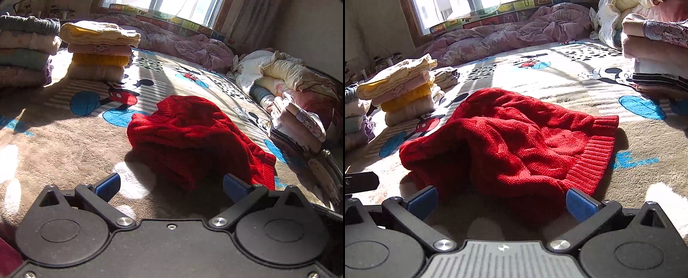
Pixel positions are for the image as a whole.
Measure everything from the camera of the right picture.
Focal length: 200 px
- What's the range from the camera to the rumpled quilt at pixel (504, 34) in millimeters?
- From the lens, the rumpled quilt at pixel (504, 34) is about 1421 millimetres away.
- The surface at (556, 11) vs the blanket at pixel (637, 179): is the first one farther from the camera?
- yes
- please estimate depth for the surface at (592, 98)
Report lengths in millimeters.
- From the lens, the surface at (592, 98) is about 423 millimetres away.
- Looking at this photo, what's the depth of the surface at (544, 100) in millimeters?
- The estimated depth of the surface at (544, 100) from the camera is 468 millimetres.
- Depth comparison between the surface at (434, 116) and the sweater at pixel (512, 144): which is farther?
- In this photo, of the surface at (434, 116) and the sweater at pixel (512, 144), the more distant one is the surface at (434, 116).
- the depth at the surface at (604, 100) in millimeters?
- Relative to the camera, the surface at (604, 100) sits at a depth of 399 millimetres.
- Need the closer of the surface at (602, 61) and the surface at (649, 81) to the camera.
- Checking the surface at (602, 61) against the surface at (649, 81), the one with less depth is the surface at (649, 81).
